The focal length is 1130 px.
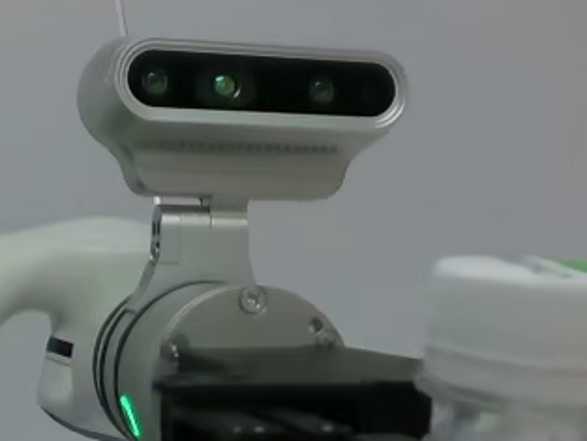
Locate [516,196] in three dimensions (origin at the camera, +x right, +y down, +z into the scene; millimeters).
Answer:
(158, -17, 831)

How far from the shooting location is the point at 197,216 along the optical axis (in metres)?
0.401

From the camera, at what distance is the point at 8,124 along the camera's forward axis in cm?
76.5

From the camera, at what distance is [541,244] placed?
2.747ft

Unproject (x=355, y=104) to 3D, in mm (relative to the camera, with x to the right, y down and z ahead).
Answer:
(20, -38, 374)

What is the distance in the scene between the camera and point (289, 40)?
794 millimetres

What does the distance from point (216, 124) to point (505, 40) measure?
500 millimetres

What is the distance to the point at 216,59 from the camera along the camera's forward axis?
356 millimetres

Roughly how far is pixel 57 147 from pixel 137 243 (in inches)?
12.21

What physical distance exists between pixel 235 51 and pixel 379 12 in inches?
18.06

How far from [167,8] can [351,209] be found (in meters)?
0.190

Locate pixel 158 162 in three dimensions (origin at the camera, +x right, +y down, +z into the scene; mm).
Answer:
(-44, -19, 371)

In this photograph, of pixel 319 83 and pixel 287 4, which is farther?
pixel 287 4

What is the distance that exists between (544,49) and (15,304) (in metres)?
0.480

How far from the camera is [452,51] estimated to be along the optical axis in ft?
2.666

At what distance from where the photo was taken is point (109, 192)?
783 millimetres

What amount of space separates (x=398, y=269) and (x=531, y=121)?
5.46 inches

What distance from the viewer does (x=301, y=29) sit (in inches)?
31.29

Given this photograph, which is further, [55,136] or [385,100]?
[55,136]

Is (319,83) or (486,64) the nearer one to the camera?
(319,83)

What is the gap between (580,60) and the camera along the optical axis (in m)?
0.827
